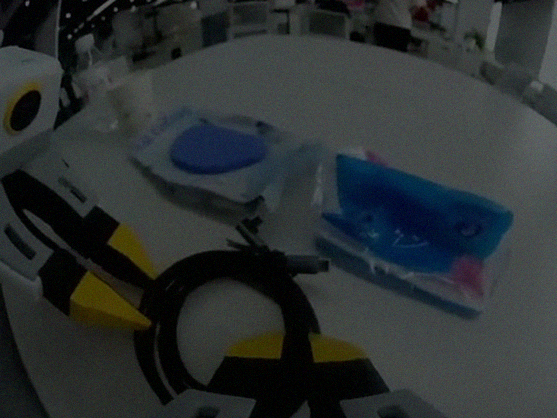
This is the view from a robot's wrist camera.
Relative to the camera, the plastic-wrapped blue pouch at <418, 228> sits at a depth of 14.8 centimetres.
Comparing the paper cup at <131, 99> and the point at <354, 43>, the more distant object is the point at <354, 43>.
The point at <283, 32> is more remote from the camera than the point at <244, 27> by 67.1 centimetres.
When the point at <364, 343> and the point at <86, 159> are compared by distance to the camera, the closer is the point at <364, 343>.
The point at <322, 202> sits 16.2 centimetres from the camera.
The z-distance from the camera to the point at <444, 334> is 11.0 centimetres.
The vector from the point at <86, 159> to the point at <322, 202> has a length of 34.3 centimetres.
